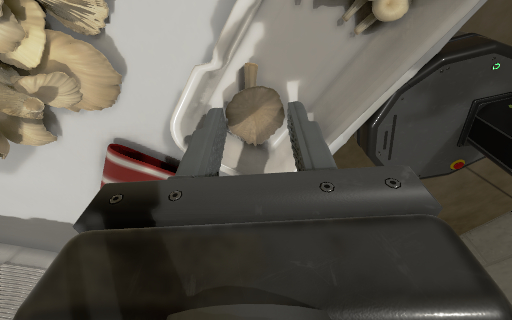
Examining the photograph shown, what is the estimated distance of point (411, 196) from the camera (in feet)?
0.216

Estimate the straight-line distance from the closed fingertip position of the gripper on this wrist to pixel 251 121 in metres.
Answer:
0.005

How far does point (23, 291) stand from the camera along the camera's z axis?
0.261m

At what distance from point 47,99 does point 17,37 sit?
1.52 inches

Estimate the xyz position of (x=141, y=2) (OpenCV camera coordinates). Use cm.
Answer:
(-6.9, -9.5, 13.3)

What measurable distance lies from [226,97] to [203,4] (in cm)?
5.8

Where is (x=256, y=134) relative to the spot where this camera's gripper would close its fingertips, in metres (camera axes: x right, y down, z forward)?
(0.000, 0.012, 0.007)

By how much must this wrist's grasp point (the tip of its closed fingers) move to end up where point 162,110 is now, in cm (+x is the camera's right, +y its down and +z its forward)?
(-7.5, -0.9, 1.6)

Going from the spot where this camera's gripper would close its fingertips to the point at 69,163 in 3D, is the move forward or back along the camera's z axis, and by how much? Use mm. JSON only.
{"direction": "forward", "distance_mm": 52}

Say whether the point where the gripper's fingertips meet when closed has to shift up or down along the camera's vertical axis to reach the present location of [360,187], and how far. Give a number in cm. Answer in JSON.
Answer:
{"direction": "down", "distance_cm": 4.0}

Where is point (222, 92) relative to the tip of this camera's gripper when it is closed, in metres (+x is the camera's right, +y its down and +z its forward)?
(-0.025, -0.019, 0.002)

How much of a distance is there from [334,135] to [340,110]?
0.055 ft

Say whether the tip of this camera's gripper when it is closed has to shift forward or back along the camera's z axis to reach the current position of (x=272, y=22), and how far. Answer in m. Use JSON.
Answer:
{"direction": "back", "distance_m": 0.025}

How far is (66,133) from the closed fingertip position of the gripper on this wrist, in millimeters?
167

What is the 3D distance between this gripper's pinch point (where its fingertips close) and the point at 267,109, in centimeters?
1.1

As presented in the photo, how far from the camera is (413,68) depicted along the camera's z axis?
154 mm

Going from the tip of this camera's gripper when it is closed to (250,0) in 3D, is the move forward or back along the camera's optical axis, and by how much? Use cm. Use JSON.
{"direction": "back", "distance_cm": 5.8}

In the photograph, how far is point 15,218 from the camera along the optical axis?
0.874 ft

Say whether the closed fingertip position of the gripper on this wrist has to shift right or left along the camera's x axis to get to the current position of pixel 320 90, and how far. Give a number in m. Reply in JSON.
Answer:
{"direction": "right", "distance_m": 0.047}

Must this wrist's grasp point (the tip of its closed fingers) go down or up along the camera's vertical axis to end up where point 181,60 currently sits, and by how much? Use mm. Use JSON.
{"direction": "up", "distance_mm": 38}
